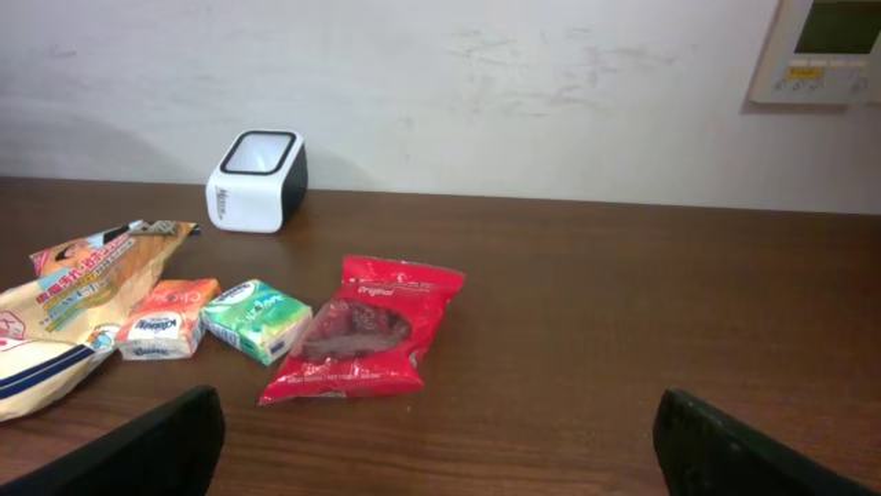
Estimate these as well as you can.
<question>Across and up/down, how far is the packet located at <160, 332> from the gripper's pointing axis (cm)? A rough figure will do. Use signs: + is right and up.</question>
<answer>(-21, -13)</answer>
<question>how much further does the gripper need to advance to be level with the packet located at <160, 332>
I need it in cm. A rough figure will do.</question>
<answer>20</answer>
